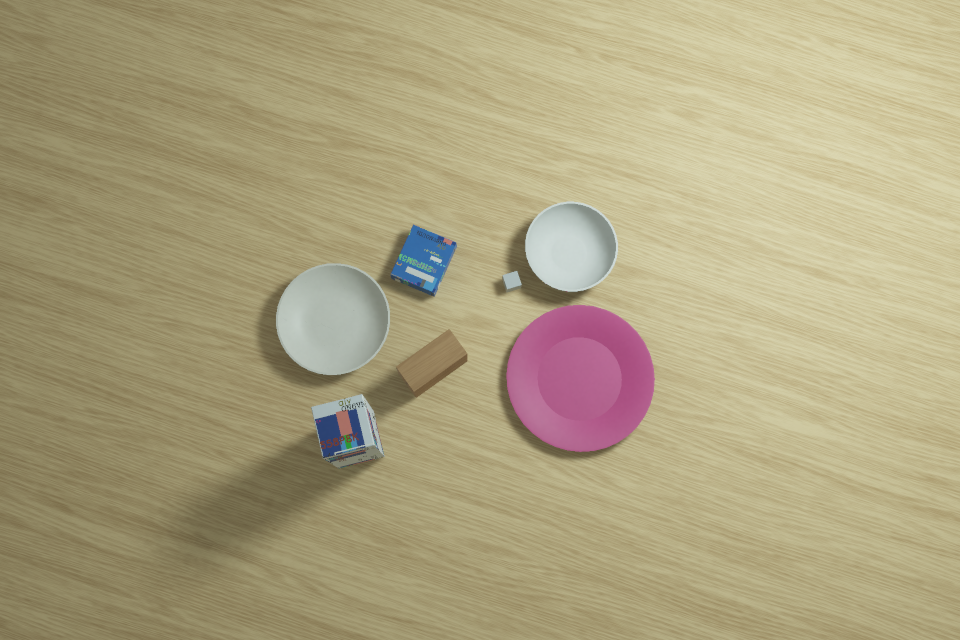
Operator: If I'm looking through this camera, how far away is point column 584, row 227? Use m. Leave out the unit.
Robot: 1.70
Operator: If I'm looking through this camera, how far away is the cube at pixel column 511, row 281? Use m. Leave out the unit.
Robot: 1.67
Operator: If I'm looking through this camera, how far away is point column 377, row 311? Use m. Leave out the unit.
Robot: 1.67
